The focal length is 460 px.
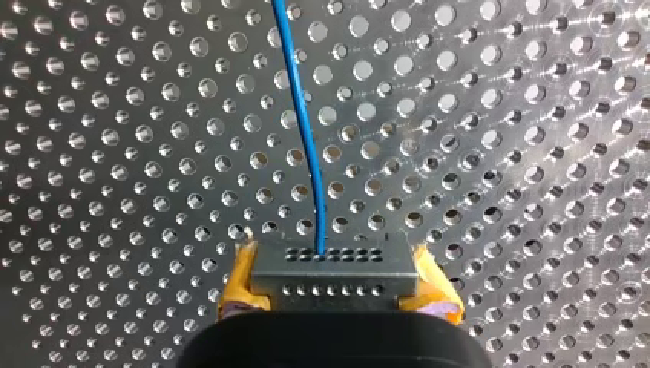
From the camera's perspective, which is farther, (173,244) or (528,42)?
(173,244)

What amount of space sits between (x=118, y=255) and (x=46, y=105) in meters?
0.093

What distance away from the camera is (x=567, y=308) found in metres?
0.258

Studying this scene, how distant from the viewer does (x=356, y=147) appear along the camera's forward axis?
9.44 inches

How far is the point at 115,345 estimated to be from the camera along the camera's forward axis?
300mm

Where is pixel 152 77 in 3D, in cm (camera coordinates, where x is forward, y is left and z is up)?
(24.2, 9.1, 6.2)

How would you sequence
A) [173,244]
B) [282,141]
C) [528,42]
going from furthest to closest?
[173,244] > [282,141] > [528,42]

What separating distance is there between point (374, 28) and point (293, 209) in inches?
4.03

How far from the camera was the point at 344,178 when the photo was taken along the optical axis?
9.68 inches

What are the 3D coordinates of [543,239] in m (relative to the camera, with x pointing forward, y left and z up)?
(0.245, -0.114, -0.023)

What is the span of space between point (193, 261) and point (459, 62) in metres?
0.182

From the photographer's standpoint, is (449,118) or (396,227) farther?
(396,227)

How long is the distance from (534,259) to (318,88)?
0.147 m

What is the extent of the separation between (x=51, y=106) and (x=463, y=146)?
22.0cm

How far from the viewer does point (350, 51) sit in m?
0.224

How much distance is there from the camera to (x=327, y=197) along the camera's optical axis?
25.1 cm

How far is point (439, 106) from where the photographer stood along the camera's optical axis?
0.229 m

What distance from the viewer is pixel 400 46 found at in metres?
0.222

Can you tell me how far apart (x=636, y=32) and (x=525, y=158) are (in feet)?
0.238

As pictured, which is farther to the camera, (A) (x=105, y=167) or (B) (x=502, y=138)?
(A) (x=105, y=167)

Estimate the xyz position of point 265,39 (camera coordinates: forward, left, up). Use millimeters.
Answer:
(227, 30, 78)

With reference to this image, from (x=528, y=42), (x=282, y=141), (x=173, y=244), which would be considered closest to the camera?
(x=528, y=42)

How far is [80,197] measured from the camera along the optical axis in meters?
0.269
